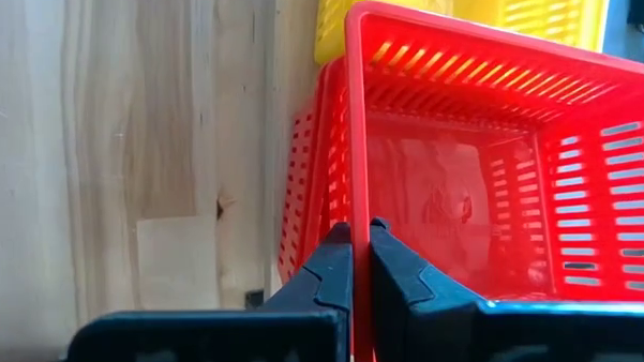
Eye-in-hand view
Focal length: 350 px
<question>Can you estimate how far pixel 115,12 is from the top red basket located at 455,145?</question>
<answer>roughly 204 mm</answer>
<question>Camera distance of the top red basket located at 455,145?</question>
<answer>The depth is 201 mm.</answer>
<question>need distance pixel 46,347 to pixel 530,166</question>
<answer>Estimated: 295 mm.</answer>
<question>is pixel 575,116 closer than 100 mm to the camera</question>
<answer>Nope.</answer>
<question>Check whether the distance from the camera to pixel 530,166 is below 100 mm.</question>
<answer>Nope.</answer>
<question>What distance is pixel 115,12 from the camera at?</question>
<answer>The camera is 186 mm from pixel 115,12.</answer>
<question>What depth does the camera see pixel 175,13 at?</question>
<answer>Depth: 200 mm.</answer>
